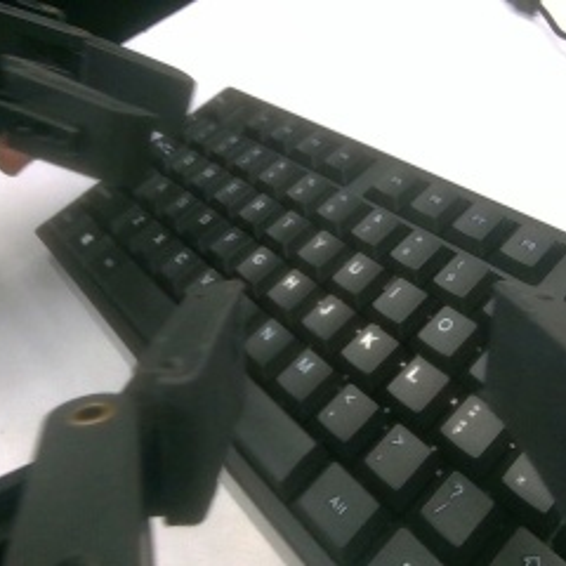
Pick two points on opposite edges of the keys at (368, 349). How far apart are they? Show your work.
Real span ≈ 1.4 cm
Edges: (354, 365), (385, 333)
Span in pixels = √((385 - 354)² + (365 - 333)²) = 45 px
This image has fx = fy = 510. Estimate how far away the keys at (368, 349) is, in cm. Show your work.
Distance from the camera = focal length × real span / span in pixels = 510 × 1.4 / 45 = 15.9 cm
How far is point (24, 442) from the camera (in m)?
0.190
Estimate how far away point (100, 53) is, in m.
0.186
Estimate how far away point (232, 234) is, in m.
0.203
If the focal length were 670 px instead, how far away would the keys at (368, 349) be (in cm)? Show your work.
Distance from the camera = focal length × real span / span in pixels = 670 × 1.4 / 45 = 20.8 cm
